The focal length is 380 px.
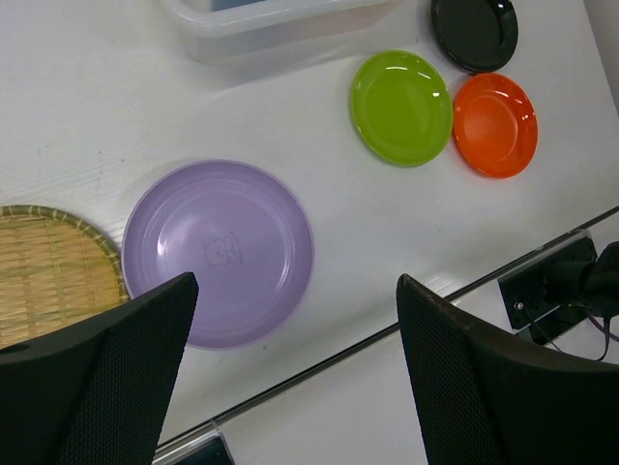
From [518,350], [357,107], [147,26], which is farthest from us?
[357,107]

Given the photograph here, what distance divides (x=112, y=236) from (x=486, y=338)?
0.39 m

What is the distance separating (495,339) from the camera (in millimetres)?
84

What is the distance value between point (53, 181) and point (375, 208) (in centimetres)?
35.7

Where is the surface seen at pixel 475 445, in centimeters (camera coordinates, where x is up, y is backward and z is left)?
(-4.4, -7.9, -3.5)

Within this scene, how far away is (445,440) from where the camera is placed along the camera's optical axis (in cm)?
9.6

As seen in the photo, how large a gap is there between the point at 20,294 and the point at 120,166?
0.15 metres

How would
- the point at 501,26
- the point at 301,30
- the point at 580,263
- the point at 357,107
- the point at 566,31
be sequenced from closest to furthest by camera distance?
the point at 301,30
the point at 357,107
the point at 580,263
the point at 501,26
the point at 566,31

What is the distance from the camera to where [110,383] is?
0.09 metres

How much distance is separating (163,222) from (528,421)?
1.278 feet

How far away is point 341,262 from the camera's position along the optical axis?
1.534 ft

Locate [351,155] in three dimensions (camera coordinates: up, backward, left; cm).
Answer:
(10.1, -47.9, -5.3)

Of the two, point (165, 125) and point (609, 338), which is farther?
point (609, 338)

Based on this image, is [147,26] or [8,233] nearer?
[8,233]

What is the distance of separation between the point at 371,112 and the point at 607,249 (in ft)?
1.14

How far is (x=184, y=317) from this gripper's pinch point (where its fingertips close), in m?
0.04

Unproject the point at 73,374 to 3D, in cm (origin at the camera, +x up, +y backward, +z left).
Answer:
(-2.7, -7.4, 4.6)

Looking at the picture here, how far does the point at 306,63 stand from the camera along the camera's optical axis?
18.32 inches

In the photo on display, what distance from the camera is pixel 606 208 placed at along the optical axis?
2.044ft

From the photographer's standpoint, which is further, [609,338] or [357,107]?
[609,338]

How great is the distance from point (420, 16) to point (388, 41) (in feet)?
0.22

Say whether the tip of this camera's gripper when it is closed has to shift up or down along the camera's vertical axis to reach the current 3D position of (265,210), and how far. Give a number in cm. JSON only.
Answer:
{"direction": "up", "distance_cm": 4.6}

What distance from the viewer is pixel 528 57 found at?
585mm

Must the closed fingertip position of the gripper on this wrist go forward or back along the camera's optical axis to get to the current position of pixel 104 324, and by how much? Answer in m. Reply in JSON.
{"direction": "back", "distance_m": 0.057}

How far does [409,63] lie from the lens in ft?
1.64

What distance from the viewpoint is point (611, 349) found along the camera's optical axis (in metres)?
0.61

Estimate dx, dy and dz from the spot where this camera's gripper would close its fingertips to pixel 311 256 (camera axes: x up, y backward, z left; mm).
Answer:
(-7, -294, -9)
